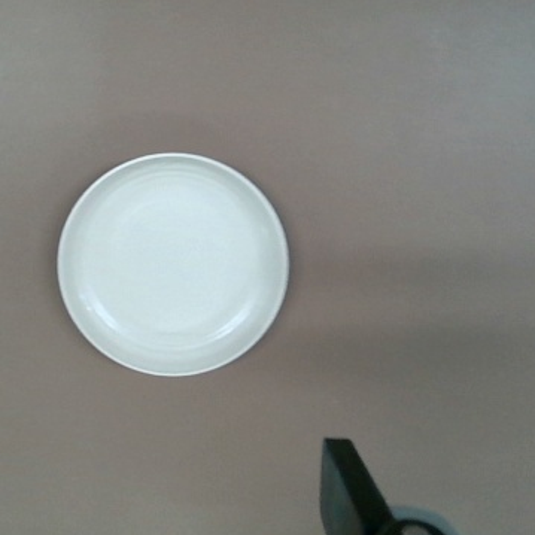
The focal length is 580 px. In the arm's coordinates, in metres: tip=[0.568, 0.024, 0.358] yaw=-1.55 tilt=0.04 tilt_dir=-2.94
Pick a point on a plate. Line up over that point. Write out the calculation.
Plate: pixel (176, 261)
Spot straight below the gripper: (175, 246)
Error right in the picture: about 0.000 m
Error up in the picture: about -0.014 m
Picture right, in the arm's axes = (cos(yaw), sin(yaw)) = (cos(-1.55), sin(-1.55)) = (0.021, -1.000)
Picture up, in the arm's axes = (-sin(yaw), cos(yaw)) = (1.000, 0.021)
Move = error right * picture right + error up * picture up = 0.000 * (0.021, -1.000) + (-0.014) * (1.000, 0.021) = (-0.014, 0.000) m
Goal = tip + move = (0.568, 0.024) + (-0.014, 0.000) = (0.554, 0.024) m
Length of the move = sqrt((-0.014)^2 + 0.000^2) = 0.014 m
Already lined up (within 0.02 m)? 0.014 < 0.02, so yes
